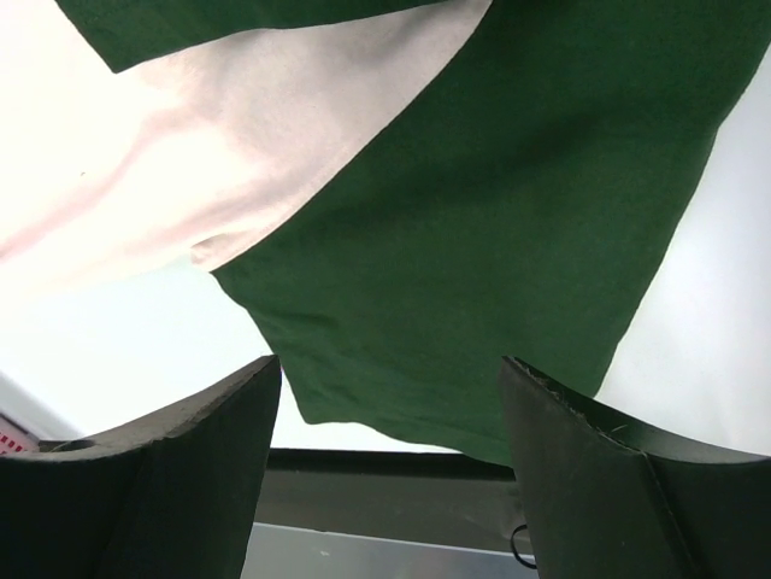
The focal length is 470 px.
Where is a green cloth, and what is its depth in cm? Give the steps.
Position in the image: (501, 223)
Edges: (422, 92), (634, 309)
Size in pixels = sqrt((634 - 422)^2 + (309 - 92)^2) = 303 px
Real size: about 13.1 cm
Distance = focal length * real size / size in pixels = 470 * 13.1 / 303 = 20.3 cm
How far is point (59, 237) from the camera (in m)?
0.317
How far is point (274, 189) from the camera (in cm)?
22.1
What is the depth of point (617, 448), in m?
0.069
